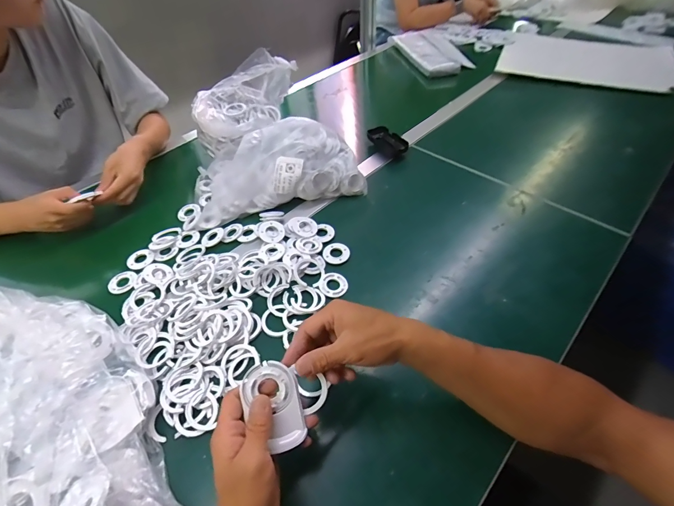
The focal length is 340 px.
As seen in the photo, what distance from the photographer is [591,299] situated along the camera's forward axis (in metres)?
0.488

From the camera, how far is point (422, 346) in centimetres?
33.3

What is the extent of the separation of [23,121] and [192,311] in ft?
1.850

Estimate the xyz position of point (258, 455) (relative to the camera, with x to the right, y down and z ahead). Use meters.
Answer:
(-0.070, 0.180, 0.299)

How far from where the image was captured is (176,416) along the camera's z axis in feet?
1.319

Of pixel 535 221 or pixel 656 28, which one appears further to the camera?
pixel 656 28

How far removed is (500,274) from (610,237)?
0.215 meters

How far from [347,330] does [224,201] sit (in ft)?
1.304

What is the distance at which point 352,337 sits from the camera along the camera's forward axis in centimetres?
33.3

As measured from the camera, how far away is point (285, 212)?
65.7 centimetres

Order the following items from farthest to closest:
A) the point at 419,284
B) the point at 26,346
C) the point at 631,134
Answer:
the point at 631,134 → the point at 419,284 → the point at 26,346

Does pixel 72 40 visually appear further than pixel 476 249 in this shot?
Yes

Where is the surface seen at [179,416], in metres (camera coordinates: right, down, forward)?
(-0.188, 0.196, 0.402)

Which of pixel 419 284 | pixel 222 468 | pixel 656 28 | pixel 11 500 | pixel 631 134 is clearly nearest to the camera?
pixel 222 468

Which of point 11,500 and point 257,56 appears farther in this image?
point 257,56

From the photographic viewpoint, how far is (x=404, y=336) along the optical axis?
0.331m

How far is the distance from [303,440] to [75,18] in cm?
86.5

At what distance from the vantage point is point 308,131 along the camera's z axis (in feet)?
2.176

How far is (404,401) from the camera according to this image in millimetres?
410

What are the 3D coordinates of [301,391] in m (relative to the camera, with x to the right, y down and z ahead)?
(-0.044, 0.175, 0.425)

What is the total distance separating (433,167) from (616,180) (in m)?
0.425

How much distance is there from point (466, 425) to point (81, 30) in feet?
3.150

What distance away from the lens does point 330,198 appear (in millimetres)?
668
